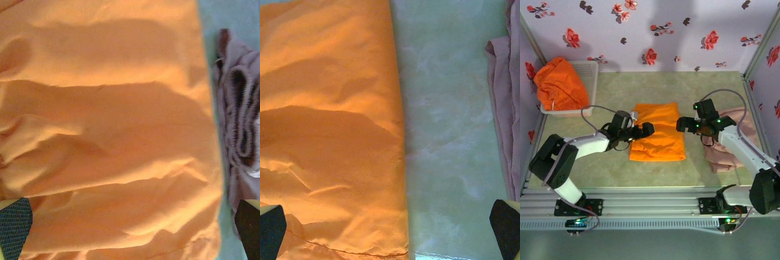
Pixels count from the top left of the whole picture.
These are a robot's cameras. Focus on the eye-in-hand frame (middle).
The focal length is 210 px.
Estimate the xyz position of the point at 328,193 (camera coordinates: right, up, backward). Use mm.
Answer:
(-54, -56, -184)

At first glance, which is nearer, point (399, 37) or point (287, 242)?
point (287, 242)

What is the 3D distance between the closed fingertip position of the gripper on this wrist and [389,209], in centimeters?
9.9

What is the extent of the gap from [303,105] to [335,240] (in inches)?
5.28

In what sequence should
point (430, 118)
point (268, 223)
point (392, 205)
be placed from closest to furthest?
point (268, 223) < point (392, 205) < point (430, 118)

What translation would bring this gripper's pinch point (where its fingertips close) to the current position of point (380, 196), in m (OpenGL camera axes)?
(-0.008, -0.021, -0.091)

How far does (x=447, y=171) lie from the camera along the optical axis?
0.695 ft

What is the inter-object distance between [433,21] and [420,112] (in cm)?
10.0

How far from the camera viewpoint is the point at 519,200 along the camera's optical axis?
18.9 cm

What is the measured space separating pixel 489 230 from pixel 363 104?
16.9cm

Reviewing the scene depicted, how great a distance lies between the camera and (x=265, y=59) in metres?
0.218

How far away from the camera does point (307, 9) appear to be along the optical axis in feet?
0.708

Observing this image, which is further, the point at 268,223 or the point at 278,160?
the point at 278,160

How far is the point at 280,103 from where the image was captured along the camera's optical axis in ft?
0.710

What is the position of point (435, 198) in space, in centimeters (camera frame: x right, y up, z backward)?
(4.6, -6.8, -21.3)

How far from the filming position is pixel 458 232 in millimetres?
205

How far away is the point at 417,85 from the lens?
8.91 inches

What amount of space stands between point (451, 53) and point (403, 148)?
0.366 ft

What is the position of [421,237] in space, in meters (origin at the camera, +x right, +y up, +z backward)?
(0.032, -0.109, -0.213)

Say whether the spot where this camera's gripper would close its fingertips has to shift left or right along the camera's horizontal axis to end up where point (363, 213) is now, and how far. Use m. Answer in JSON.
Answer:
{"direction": "left", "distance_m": 0.023}

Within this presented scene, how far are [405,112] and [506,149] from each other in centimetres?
10.2

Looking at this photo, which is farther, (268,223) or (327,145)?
(327,145)

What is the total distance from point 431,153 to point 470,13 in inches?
5.88

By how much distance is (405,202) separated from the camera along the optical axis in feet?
0.647

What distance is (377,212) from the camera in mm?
183

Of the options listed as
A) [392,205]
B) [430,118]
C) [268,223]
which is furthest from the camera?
[430,118]

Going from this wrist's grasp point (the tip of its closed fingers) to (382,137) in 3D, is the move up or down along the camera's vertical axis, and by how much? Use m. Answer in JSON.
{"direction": "up", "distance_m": 0.030}
